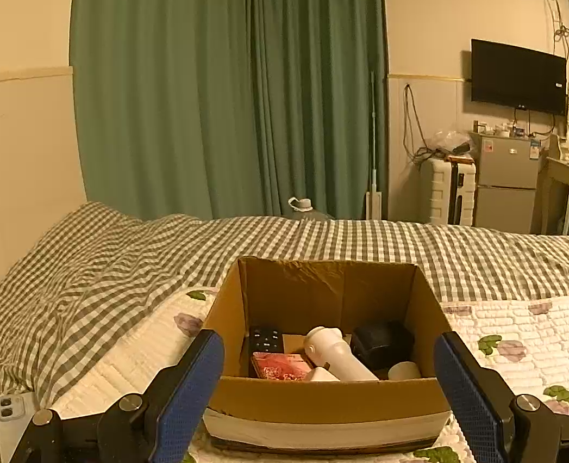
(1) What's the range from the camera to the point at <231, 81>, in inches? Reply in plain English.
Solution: The camera is 74.4 inches from the point at <231, 81>.
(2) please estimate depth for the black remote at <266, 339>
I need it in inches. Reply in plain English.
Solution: 15.2 inches from the camera.
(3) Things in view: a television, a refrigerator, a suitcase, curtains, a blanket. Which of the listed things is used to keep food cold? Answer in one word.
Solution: Refrigerator
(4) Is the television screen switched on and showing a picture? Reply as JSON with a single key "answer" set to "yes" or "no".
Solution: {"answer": "no"}
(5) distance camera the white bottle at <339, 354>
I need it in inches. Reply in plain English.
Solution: Estimated at 13.3 inches.
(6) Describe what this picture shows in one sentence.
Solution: An open cardboard box holding several small items sits on a bed between two dark gripper fingers, with curtains, a suitcase, a small fridge and a wall-mounted TV in the background.
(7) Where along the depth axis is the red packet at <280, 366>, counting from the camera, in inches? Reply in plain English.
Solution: The depth is 13.1 inches.
